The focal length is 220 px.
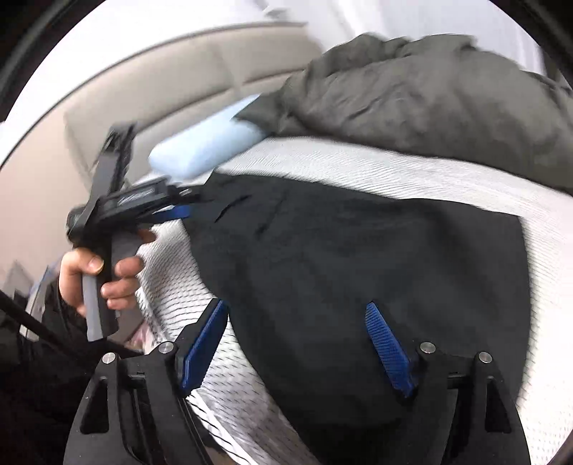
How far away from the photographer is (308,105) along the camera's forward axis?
1.896 ft

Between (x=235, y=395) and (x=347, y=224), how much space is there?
0.199 m

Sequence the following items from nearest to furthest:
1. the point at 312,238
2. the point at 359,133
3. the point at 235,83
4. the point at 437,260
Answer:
the point at 437,260 → the point at 312,238 → the point at 359,133 → the point at 235,83

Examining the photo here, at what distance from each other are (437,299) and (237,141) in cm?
76.1

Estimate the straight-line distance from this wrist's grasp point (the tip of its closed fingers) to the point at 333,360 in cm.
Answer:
5.1

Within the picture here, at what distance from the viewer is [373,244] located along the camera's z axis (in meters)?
0.208

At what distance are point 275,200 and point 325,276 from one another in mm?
155

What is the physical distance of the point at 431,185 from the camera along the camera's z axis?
0.956ft

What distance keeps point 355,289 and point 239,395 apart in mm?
129

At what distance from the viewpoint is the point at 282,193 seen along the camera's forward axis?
1.050ft

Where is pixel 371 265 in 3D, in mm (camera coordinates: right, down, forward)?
(71, 18, 193)

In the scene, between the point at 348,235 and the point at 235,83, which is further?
the point at 235,83

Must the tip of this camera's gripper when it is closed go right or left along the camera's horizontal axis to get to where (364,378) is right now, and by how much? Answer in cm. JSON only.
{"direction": "right", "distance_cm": 4.6}

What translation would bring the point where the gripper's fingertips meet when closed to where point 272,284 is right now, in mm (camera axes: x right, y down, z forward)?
(-21, 0, 77)

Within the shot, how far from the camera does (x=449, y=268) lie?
0.538ft

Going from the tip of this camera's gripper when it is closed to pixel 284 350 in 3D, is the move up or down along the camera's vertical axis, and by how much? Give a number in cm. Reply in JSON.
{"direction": "down", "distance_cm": 4.1}

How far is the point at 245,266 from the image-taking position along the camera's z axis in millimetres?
232

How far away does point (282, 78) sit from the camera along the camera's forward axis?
49.52 inches

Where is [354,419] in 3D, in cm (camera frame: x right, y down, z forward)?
(3.8, 10.9, 10.3)

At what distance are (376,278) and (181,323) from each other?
0.195 metres

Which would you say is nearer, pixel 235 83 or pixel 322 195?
pixel 322 195

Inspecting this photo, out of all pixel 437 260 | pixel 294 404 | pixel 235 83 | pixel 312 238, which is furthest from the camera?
pixel 235 83

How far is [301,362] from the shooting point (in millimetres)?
141

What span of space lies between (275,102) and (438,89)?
58.5 centimetres

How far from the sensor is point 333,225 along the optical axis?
0.794 feet

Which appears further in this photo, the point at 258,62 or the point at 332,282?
the point at 258,62

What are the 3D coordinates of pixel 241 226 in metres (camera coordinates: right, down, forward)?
(-0.070, -0.026, 0.290)
